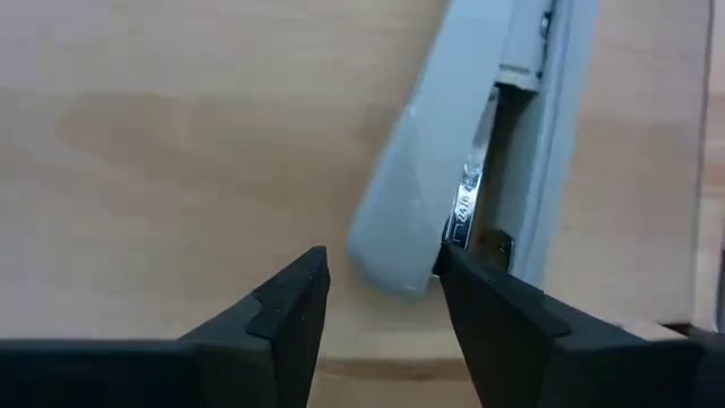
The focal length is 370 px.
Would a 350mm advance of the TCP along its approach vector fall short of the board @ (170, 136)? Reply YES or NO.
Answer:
NO
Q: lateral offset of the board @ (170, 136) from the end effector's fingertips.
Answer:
0.148m left
